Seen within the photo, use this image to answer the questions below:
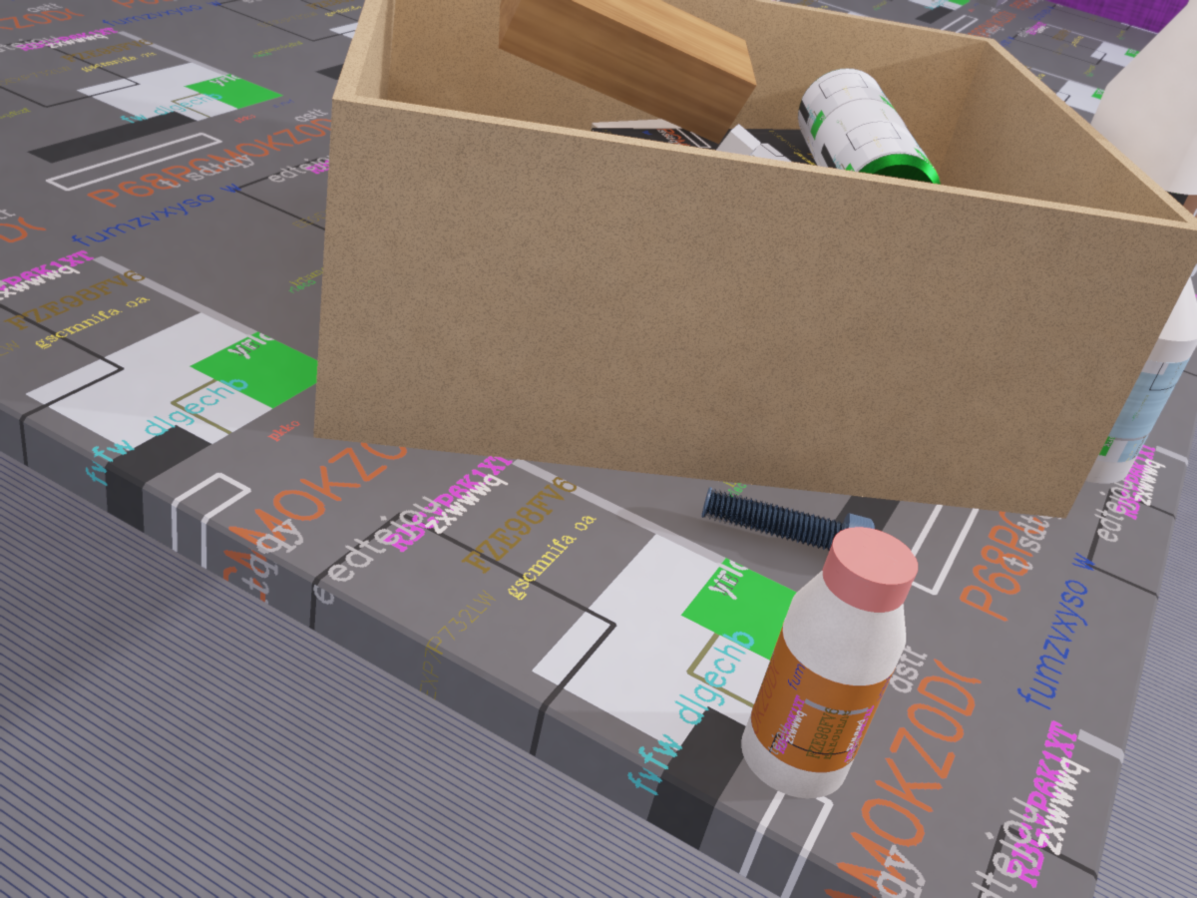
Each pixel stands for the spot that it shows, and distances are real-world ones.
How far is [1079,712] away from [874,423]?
16.7 centimetres

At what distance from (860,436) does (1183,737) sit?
1.143 m

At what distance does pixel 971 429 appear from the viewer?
0.607m

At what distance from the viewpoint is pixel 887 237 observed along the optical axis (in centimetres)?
54.1

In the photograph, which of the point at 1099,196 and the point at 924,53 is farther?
the point at 924,53

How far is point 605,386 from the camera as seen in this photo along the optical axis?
0.577m

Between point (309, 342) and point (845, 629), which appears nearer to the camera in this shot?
point (845, 629)

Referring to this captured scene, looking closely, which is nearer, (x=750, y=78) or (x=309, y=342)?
(x=309, y=342)

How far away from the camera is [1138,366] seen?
0.592 metres

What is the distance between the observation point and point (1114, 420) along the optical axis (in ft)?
2.001

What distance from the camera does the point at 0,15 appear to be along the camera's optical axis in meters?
0.975

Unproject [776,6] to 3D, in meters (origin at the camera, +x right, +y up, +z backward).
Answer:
(0.114, 0.284, -0.765)

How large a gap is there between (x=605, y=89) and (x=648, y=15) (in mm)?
49

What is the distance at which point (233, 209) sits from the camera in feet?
2.518

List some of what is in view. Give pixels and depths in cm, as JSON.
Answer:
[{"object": "block", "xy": [636, 56], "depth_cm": 68.4}, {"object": "bolt", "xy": [779, 519], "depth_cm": 57.0}]

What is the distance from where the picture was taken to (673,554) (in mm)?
559

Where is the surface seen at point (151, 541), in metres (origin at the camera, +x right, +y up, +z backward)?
(-0.546, -0.113, -1.454)

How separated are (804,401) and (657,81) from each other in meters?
0.228
